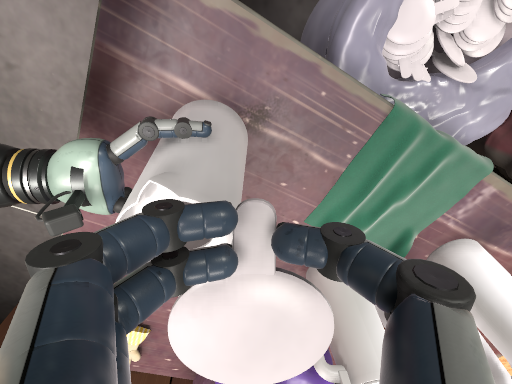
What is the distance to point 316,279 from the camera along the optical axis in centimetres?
56.2

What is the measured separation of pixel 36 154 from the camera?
0.801 ft

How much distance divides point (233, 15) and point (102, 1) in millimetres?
165

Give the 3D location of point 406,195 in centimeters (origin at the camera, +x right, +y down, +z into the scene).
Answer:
(29.8, 0.7, 48.1)

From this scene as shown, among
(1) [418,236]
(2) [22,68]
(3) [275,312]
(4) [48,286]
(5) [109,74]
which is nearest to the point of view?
(4) [48,286]

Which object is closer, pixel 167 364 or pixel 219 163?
pixel 219 163

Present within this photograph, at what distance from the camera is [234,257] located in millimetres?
111

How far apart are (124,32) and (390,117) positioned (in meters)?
0.42

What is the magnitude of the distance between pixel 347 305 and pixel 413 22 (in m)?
0.58

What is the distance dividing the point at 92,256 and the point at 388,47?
631 mm

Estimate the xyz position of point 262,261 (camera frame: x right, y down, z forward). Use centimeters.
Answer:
(0.3, 3.5, 12.2)

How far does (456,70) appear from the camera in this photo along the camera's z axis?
0.50 metres

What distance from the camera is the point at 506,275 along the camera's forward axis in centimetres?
49.6

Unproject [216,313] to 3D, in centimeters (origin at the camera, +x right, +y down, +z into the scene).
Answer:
(-2.2, 6.7, 13.3)

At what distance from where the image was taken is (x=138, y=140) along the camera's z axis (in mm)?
250

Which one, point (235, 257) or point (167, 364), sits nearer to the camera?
point (235, 257)

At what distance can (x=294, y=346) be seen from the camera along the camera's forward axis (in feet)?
0.48

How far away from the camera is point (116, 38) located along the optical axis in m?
0.33

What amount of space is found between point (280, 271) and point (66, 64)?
123.1 centimetres

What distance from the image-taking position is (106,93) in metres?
0.37

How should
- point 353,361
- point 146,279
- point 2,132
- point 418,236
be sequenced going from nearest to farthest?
point 146,279 → point 353,361 → point 418,236 → point 2,132

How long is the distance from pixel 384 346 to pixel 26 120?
1.46 metres

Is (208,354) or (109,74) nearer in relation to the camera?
(208,354)
